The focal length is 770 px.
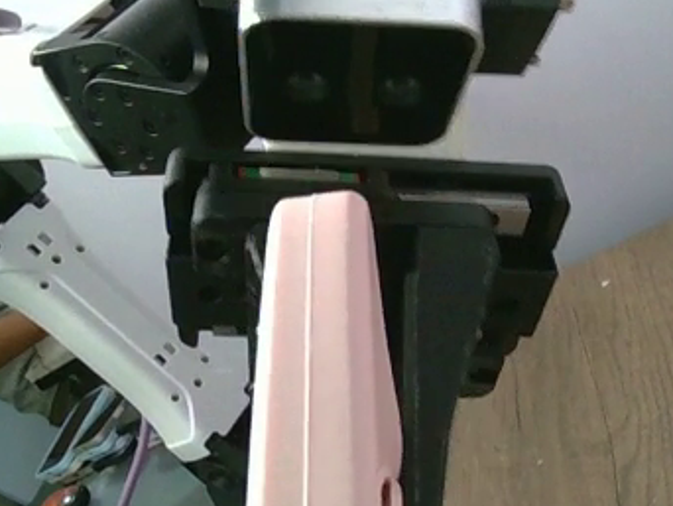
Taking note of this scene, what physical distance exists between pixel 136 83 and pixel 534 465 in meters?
0.394

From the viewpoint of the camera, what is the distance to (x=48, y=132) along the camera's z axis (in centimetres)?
33.6

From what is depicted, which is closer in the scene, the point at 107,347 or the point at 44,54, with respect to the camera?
the point at 44,54

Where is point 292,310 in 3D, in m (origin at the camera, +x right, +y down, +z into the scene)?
(-0.006, 0.007, 0.097)

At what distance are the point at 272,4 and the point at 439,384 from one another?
0.081 metres

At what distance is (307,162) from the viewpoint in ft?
0.622

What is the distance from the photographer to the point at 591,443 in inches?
20.28

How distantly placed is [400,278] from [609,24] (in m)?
0.558

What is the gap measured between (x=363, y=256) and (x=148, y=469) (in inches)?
35.06

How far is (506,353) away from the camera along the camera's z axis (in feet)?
0.725

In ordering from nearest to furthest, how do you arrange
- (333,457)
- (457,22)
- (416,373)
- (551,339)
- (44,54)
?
1. (333,457)
2. (457,22)
3. (416,373)
4. (44,54)
5. (551,339)

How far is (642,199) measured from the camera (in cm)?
73.5

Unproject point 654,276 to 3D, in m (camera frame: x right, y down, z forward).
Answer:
(0.255, 0.020, 0.619)

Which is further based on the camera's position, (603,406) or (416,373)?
(603,406)

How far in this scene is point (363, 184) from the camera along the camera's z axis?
0.614 feet

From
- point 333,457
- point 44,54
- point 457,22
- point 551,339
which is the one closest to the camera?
point 333,457

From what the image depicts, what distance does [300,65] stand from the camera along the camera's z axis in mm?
142

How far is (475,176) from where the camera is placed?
196 mm

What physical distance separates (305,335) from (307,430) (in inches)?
0.55

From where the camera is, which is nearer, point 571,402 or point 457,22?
point 457,22

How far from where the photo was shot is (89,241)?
879 mm

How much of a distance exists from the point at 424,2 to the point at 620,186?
65.1cm

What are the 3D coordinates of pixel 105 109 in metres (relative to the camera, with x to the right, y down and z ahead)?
(-0.086, -0.053, 0.289)
